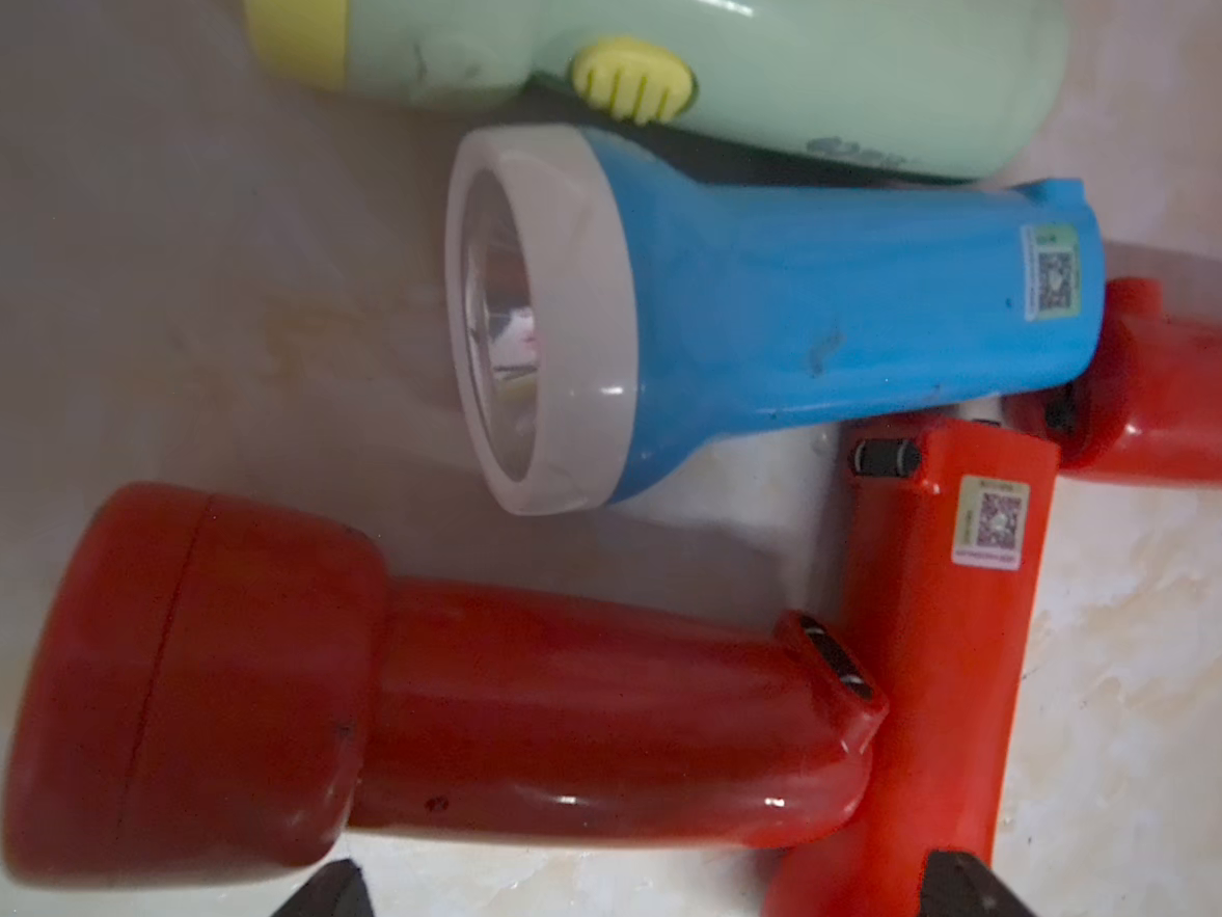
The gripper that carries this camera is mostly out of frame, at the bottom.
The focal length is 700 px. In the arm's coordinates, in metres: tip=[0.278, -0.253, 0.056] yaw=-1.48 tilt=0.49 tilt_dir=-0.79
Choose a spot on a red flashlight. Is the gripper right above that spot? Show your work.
Red flashlight: at (261, 698)
Spot straight below the gripper: (612, 855)
Gap right in the picture ≈ -0.043 m
Gap up in the picture ≈ 0.034 m
Picture right, in the arm's axes = (cos(yaw), sin(yaw)) = (cos(-1.48), sin(-1.48)) = (0.091, -0.996)
Picture up, in the arm's axes = (-sin(yaw), cos(yaw)) = (0.996, 0.091)
Move = gap right * picture right + gap up * picture up = -0.043 * (0.091, -0.996) + 0.034 * (0.996, 0.091) = (0.030, 0.046) m
New position = tip + move = (0.278, -0.253) + (0.030, 0.046) = (0.308, -0.207) m
Distance to move = sqrt(0.030^2 + 0.046^2) = 0.055 m
Lined up (within 0.02 m)? 0.055 >= 0.02, so no
